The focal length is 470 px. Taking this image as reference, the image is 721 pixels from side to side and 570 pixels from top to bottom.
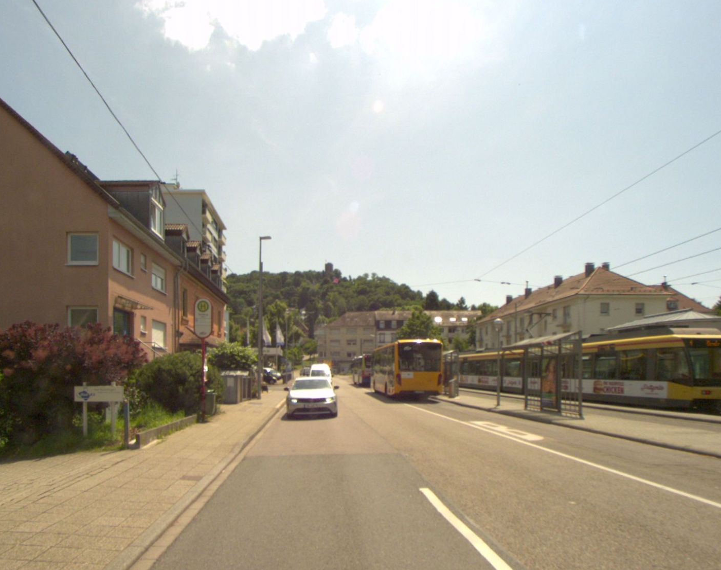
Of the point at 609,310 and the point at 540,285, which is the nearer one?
the point at 609,310

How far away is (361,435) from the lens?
1132 cm

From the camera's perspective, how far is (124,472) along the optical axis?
6.80 m

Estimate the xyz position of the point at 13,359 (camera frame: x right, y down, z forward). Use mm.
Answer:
(-7548, 1551, 9338)

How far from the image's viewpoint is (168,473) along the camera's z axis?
22.9 feet

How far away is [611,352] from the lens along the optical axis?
83.5 ft

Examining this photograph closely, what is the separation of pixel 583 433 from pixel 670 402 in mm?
8413

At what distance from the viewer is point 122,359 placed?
386 inches

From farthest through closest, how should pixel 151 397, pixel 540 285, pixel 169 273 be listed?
pixel 540 285
pixel 169 273
pixel 151 397

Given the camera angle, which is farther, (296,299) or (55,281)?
(296,299)

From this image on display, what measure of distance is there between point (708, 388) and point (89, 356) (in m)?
19.7

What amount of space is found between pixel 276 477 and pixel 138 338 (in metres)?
14.8

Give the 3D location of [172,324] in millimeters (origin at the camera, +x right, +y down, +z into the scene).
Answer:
(-10011, 2045, 23821)

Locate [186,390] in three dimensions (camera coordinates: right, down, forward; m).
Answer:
(-4.96, 2.93, 12.50)

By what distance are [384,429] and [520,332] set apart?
62890 mm

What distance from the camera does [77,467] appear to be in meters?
7.36

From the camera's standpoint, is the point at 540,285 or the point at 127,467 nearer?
the point at 127,467

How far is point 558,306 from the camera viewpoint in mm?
61138

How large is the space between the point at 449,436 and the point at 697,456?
4629 mm

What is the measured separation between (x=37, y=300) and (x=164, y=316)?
6.81 meters

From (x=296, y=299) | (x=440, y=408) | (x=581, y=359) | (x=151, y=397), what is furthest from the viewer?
(x=296, y=299)

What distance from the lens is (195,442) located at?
9779 millimetres

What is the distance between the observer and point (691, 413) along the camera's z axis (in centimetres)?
1635
